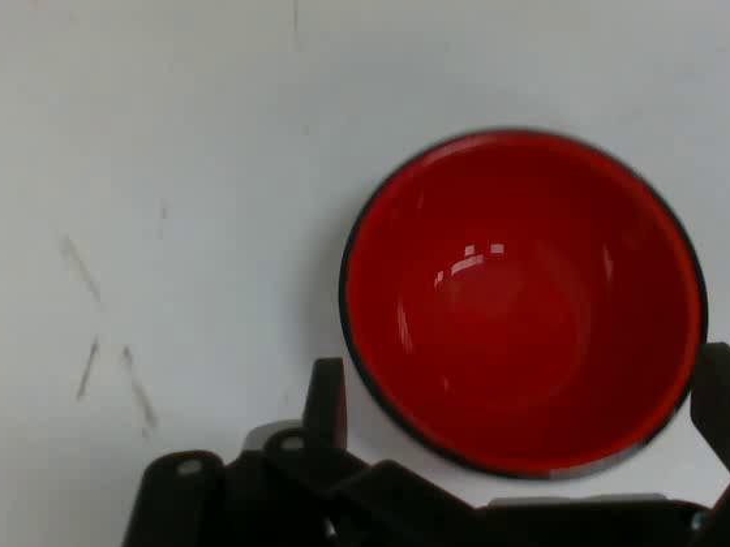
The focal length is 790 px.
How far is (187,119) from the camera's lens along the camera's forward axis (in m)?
0.44

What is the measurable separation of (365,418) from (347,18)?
239mm

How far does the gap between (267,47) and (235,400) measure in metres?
0.21

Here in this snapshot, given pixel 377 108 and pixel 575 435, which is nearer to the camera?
pixel 575 435

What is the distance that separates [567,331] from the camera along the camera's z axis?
0.36m

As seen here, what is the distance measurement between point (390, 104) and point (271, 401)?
0.581 ft

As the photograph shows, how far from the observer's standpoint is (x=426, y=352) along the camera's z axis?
1.173 feet

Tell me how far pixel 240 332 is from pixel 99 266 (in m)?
0.08

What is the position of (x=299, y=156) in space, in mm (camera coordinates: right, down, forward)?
(-35, -63, 426)

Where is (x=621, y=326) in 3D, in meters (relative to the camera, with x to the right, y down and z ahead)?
(0.114, 0.024, 0.351)

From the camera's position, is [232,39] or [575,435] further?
[232,39]

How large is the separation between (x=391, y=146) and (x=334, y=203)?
46 mm

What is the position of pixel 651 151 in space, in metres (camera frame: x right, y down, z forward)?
(0.153, -0.065, 0.423)

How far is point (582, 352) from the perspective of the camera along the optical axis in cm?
35.7

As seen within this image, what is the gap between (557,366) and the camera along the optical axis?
357mm

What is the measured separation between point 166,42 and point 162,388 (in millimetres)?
207

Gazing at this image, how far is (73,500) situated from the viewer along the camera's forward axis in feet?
1.19

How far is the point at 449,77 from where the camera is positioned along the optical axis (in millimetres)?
446

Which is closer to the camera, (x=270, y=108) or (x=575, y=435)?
(x=575, y=435)

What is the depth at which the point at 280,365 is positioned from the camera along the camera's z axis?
38.3 centimetres

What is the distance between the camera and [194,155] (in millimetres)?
427
